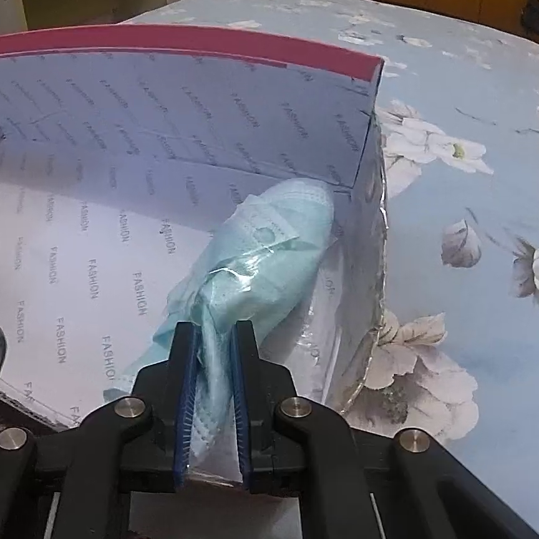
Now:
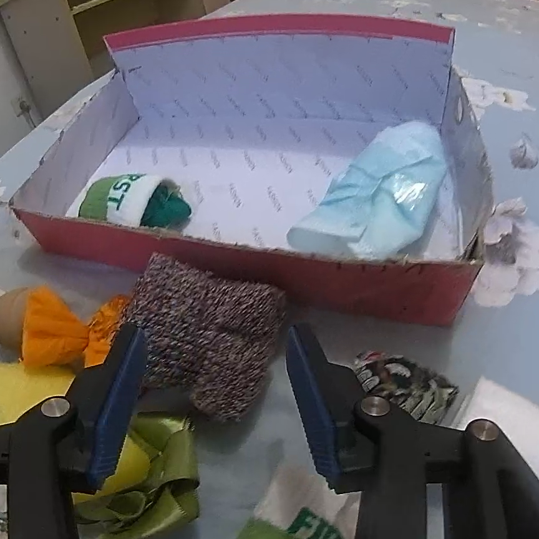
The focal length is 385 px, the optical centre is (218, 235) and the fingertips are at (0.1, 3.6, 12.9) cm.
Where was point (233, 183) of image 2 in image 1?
[56, 247]
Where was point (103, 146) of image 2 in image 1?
out of view
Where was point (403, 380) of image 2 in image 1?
out of view
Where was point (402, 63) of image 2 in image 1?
[300, 103]
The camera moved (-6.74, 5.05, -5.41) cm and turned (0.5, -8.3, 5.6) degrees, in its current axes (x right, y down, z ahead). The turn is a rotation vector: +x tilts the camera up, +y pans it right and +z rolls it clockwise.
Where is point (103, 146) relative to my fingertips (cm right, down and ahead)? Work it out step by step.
Match in image 1: out of view, so can't triangulate
Estimated depth ≈ 31.7 cm
Right of the camera ≈ -10.0 cm
Down from the camera ≈ -7.6 cm
From the fingertips = (right, down, depth) − fingertips = (-10.0, -7.6, 31.7) − (0.1, 3.6, 12.9) = (-10.1, -11.2, 18.8) cm
If I closed now, would that point be between the fingertips? no
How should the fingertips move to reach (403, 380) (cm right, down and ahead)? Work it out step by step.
Match in image 1: out of view, so can't triangulate
Estimated depth ≈ 11.9 cm
Right of the camera ≈ 6.6 cm
Down from the camera ≈ 5.2 cm
From the fingertips = (right, down, depth) − fingertips = (6.6, 5.2, 11.9) − (0.1, 3.6, 12.9) = (6.5, 1.6, -1.0) cm
If I closed now, would that point be between the fingertips? no
